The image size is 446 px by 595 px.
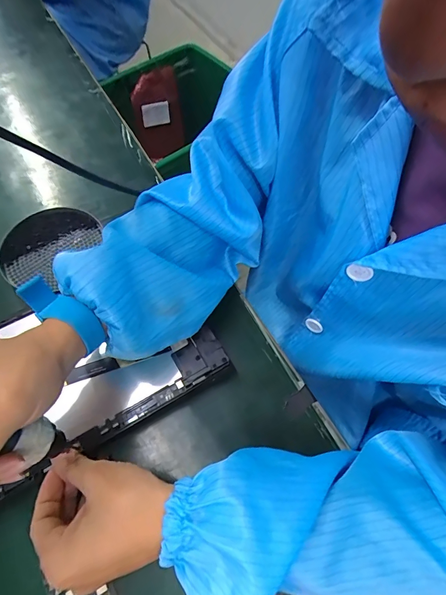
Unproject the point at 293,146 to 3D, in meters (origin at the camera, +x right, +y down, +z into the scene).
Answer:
(0.059, -0.125, 0.288)

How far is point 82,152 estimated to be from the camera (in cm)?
47.4

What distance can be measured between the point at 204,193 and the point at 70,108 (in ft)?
1.033

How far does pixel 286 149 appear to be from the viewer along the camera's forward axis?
287 millimetres

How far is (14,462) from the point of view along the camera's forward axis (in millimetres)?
193

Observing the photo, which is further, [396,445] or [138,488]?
[396,445]

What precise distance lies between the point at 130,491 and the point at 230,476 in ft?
0.217

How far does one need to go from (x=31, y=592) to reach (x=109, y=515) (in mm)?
119

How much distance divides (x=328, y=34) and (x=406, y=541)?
1.021 ft

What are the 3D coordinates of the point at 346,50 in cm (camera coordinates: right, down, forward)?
(7.7, -15.3, 21.6)

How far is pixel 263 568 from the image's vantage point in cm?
19.4

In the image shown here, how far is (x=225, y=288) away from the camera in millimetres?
331

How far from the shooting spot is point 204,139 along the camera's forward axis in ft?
1.077

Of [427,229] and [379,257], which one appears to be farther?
[379,257]

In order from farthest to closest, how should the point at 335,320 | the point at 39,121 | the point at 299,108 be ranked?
the point at 39,121 > the point at 335,320 > the point at 299,108

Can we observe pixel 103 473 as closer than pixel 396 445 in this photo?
Yes

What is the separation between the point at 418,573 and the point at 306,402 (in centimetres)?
13.8

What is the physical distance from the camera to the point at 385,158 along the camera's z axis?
21.9 centimetres

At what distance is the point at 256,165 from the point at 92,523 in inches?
11.33

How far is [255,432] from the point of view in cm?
31.5

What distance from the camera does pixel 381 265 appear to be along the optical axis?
9.38 inches

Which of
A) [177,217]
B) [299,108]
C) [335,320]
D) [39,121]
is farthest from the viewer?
[39,121]

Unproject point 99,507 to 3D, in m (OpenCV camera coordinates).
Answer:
(-0.079, 0.134, 0.222)
